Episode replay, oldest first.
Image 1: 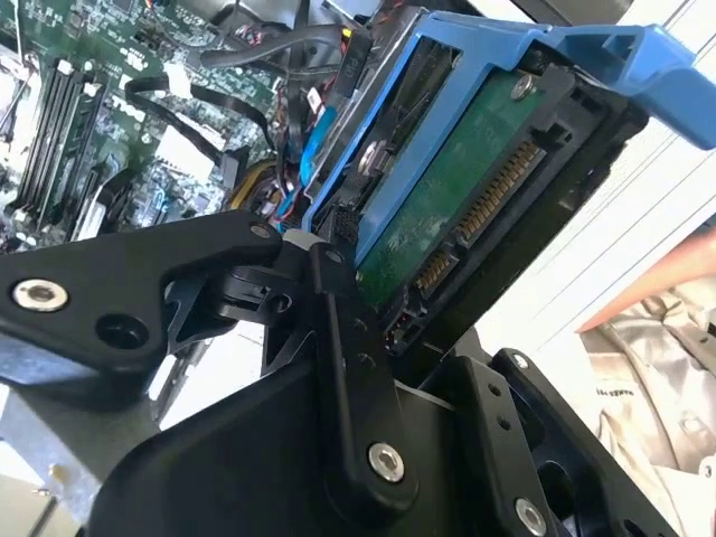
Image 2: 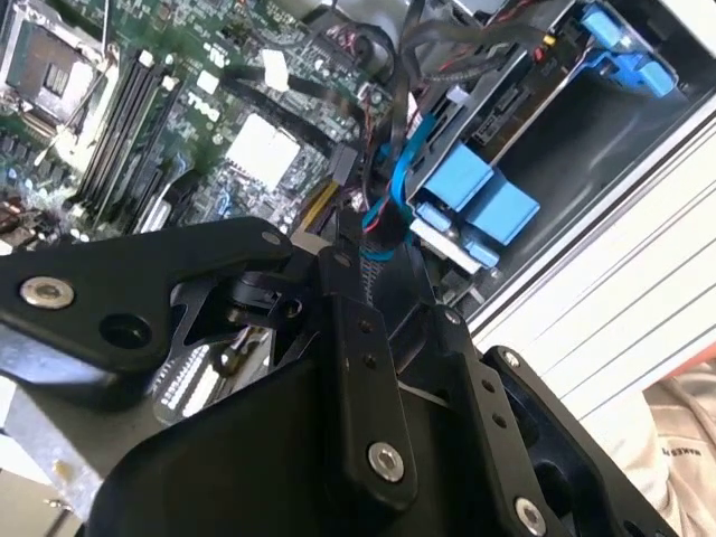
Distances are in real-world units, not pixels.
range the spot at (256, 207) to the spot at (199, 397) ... 17 cm.
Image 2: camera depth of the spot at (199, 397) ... 38 cm.
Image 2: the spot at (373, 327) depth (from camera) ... 9 cm.
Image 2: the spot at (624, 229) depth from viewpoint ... 38 cm.
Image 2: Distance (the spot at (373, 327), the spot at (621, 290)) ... 40 cm.
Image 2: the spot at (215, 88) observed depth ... 33 cm.
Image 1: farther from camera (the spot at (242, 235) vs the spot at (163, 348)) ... The spot at (242, 235).
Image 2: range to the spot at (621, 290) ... 41 cm.
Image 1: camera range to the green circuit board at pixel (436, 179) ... 12 cm.
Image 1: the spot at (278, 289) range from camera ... 11 cm.
